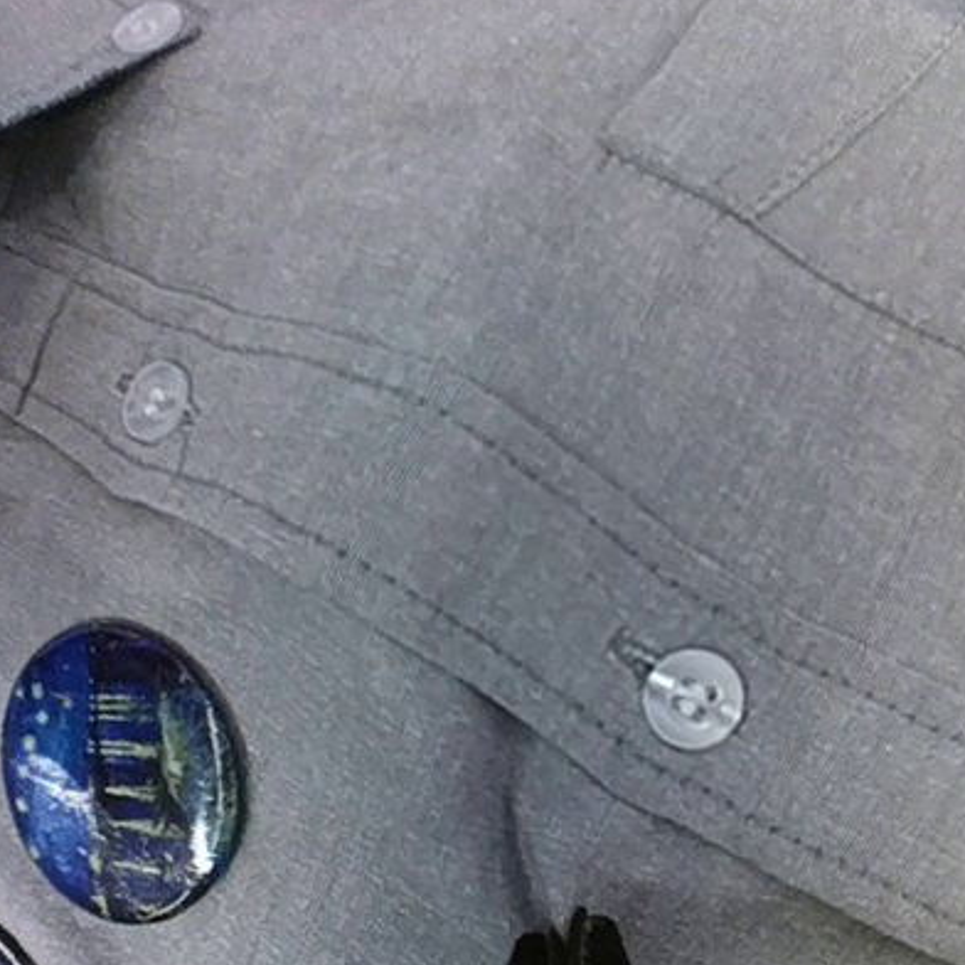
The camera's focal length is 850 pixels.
open gripper how much for the white button at (695, 695)? Report lengths in inches.
Answer: 0.5 in
How far away from the viewer does the pale button at (153, 23) sit? Report lengths in inches.
Answer: 4.9 in
The white button at (695, 695) — depth? Report lengths in inches.
Answer: 3.7 in
